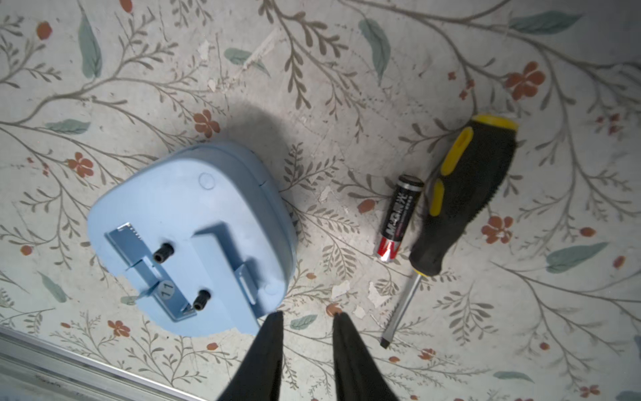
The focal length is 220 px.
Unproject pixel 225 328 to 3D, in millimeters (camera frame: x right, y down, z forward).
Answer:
(-48, 69, 126)

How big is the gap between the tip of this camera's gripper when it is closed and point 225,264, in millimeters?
49

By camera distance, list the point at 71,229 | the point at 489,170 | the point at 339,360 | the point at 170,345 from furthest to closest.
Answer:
the point at 170,345
the point at 71,229
the point at 489,170
the point at 339,360

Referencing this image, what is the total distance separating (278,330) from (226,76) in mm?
116

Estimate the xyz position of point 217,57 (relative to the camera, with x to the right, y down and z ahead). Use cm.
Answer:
(-4.8, -6.7, 11.6)

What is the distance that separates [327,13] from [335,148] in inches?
2.34

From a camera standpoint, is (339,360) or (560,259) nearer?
(339,360)

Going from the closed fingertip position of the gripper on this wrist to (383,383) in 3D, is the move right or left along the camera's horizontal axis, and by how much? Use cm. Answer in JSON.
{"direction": "right", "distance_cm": 1.9}

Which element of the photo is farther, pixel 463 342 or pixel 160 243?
pixel 463 342

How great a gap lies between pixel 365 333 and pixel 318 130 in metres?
0.147

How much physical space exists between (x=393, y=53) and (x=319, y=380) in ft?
0.766

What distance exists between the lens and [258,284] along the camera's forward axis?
0.114 metres

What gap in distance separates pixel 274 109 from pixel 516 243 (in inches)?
6.48

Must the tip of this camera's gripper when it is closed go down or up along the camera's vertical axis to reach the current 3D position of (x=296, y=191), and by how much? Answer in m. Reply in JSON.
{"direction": "up", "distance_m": 0.054}

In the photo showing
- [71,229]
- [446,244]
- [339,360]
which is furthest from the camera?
[71,229]

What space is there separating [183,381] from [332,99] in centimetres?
26.3

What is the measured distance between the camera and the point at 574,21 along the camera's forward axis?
3.97 inches

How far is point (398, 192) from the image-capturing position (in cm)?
12.2

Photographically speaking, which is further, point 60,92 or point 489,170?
point 60,92

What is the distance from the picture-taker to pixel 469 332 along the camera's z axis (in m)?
0.165

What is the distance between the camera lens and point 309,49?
112 mm

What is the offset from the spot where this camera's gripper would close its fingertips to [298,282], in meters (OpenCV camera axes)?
(-0.009, 0.007, 0.066)

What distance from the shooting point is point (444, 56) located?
4.28 inches

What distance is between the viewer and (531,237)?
5.40 inches

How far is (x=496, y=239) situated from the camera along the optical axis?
13.9 cm

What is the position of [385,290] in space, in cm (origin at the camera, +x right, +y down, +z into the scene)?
(5.2, 6.2, 15.8)

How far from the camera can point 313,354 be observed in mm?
185
